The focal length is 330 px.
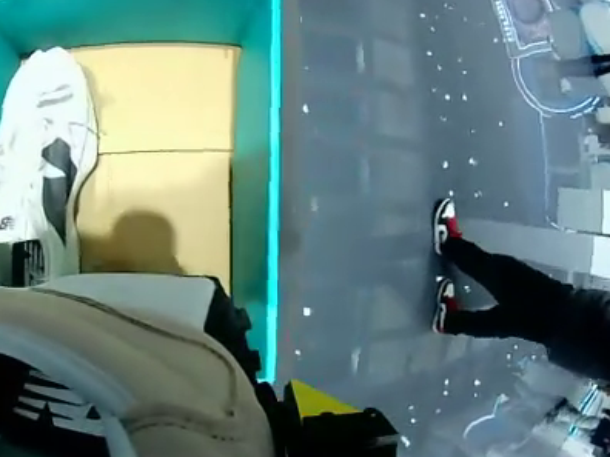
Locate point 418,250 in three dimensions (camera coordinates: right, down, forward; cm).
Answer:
(18.2, 3.1, 50.3)

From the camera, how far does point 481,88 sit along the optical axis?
562 mm

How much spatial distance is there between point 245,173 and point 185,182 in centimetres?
8.2

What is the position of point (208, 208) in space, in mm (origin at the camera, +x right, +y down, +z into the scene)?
(-109, -24, 360)

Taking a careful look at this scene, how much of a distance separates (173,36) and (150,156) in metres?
0.151

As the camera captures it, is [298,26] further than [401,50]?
No

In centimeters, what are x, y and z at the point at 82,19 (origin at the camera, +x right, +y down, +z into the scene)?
(-21.6, -23.1, 22.9)

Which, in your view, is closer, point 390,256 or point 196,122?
point 196,122

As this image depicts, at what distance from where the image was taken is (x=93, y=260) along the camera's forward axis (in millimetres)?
310

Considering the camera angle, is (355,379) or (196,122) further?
(355,379)

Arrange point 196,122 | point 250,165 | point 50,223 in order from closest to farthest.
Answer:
point 50,223 < point 250,165 < point 196,122

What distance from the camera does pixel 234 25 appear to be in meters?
0.313

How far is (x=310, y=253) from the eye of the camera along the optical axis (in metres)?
0.427

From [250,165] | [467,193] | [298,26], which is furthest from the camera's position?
[467,193]

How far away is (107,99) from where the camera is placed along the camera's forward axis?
305mm

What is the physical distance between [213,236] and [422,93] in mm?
410

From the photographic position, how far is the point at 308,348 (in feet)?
1.432

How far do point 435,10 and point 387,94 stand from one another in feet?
0.915

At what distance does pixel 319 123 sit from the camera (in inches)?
16.63

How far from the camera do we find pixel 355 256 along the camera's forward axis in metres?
0.456

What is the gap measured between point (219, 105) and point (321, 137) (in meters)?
0.139

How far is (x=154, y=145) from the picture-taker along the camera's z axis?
1.088ft

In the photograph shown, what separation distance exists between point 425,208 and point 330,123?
0.676ft
